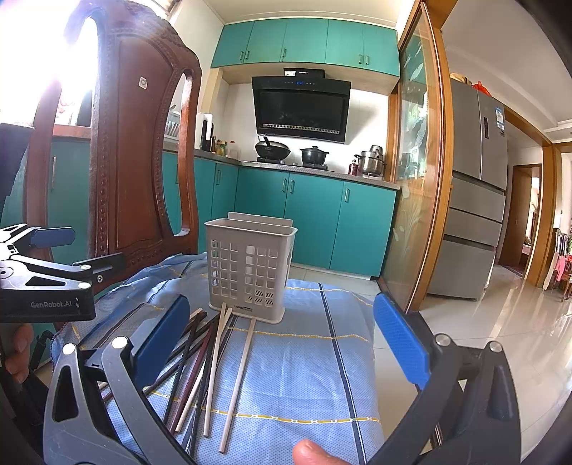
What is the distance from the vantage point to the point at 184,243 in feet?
1.53

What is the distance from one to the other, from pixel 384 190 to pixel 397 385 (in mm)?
1316

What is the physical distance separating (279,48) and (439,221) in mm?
1941

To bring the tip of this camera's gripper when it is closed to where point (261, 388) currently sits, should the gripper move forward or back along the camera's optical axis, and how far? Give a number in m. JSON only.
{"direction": "forward", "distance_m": 0.078}

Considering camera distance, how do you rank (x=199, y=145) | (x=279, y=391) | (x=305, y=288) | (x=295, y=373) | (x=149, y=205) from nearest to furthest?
(x=279, y=391), (x=295, y=373), (x=149, y=205), (x=305, y=288), (x=199, y=145)

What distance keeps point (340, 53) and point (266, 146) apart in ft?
3.68

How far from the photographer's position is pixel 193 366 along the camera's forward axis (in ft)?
0.74

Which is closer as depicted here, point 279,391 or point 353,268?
point 279,391

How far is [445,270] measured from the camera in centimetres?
133.9

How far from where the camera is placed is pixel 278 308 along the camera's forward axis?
352 mm

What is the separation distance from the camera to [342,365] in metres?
0.25

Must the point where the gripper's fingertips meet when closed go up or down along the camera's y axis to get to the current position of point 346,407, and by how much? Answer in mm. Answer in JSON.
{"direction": "down", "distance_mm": 158}

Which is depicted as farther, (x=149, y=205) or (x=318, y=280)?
(x=318, y=280)

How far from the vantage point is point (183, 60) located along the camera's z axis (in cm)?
37.7

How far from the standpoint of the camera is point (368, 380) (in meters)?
0.22

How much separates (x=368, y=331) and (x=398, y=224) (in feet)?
4.29

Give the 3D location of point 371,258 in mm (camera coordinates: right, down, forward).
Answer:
(700, 208, 1628)

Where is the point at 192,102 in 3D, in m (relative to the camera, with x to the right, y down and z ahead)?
(-0.226, -0.326, 0.451)

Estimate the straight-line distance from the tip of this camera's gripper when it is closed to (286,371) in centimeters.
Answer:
17.9

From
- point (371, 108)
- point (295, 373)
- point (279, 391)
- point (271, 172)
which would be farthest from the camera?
point (371, 108)

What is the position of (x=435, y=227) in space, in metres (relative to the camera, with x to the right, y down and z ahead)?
(0.786, -0.026, 0.937)

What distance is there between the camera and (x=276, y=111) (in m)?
1.89

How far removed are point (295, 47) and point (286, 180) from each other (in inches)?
51.55

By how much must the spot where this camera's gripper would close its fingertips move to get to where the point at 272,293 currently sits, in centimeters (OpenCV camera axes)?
(-1.8, 5.9, 21.0)

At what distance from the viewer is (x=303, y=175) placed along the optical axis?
162.6cm

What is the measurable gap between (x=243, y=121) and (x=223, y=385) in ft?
7.82

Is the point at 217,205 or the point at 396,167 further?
the point at 396,167
